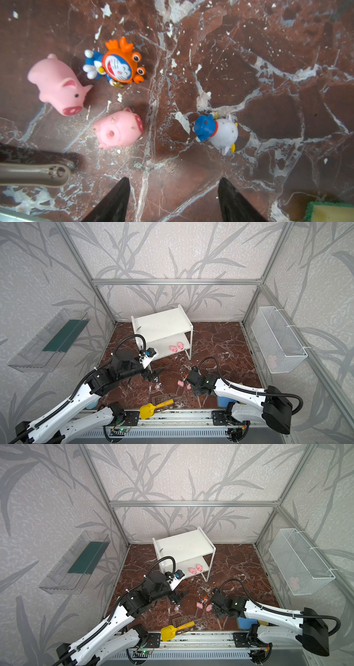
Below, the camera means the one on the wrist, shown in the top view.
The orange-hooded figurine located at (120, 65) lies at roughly 10.5cm from the camera.
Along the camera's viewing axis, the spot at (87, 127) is 13.3cm out.
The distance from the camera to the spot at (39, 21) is 12.0cm.
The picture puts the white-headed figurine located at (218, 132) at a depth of 12.4cm.
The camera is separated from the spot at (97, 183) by 13.9cm.
